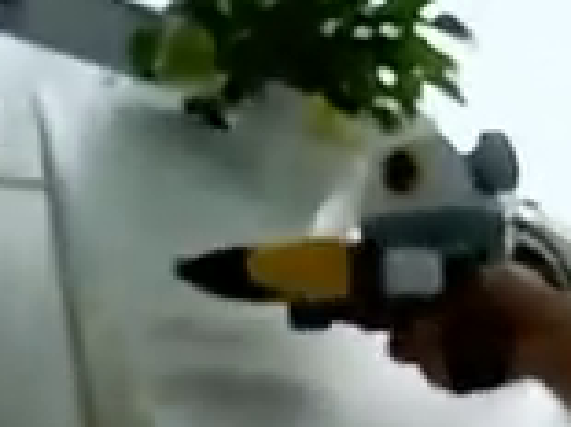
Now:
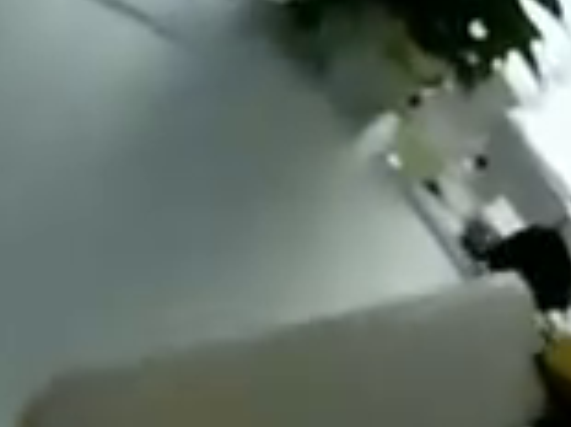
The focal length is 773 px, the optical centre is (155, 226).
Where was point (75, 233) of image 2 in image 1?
out of view
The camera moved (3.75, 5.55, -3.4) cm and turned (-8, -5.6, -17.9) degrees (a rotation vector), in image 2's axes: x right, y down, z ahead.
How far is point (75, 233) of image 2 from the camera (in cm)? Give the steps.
In image 1: out of view, so can't triangulate
Estimated depth ≈ 27.7 cm
